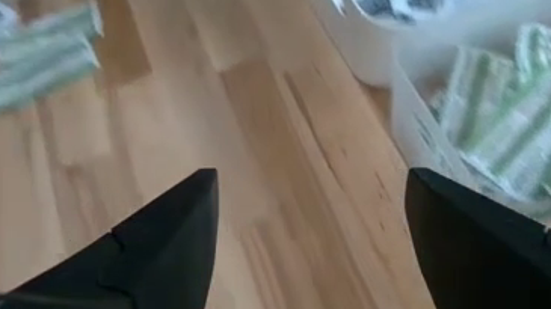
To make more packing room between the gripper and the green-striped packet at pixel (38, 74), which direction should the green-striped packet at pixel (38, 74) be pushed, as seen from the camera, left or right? Left.
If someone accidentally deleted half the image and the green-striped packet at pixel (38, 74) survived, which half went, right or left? Right.
